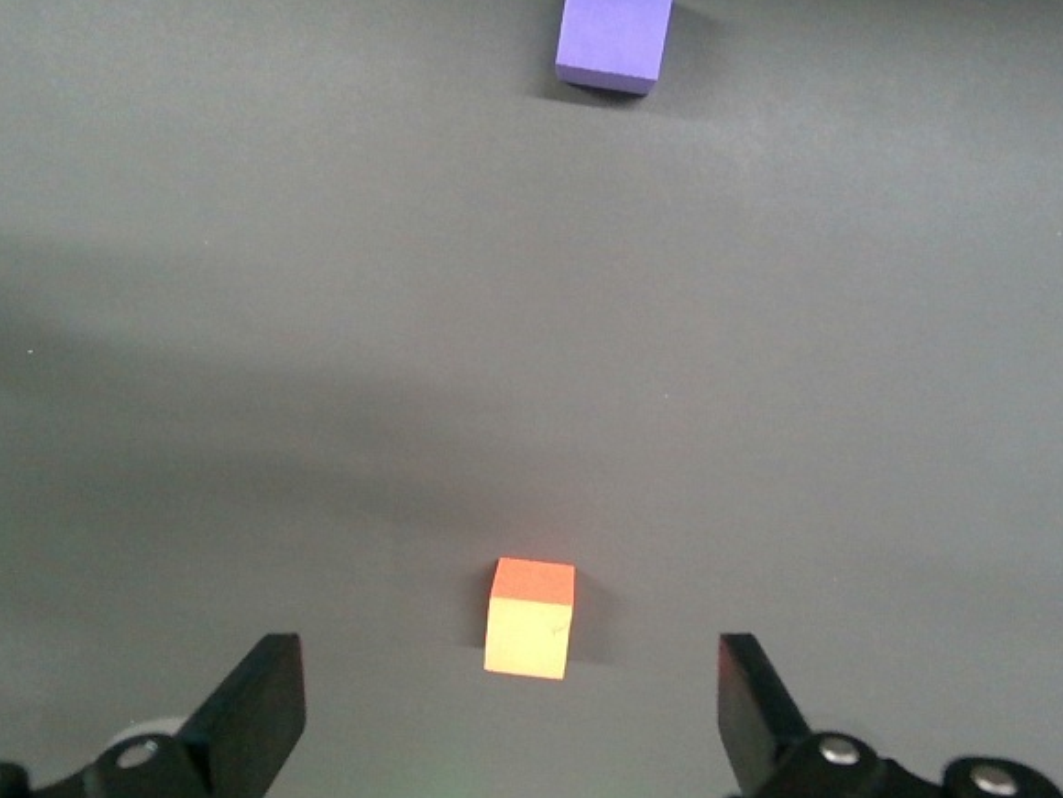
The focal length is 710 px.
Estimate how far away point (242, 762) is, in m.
0.124
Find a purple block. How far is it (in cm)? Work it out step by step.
Location: (618, 6)
Opposite edges: (562, 16), (666, 32)
Size in the image = √((666 − 562)² + (32 − 16)²) = 105 px
Actual size ≈ 6.0 cm
Depth = focal length × actual size / size in the image = 710 × 6.0 / 105 = 40.6 cm
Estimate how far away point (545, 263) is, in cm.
50.1
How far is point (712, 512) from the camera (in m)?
0.543
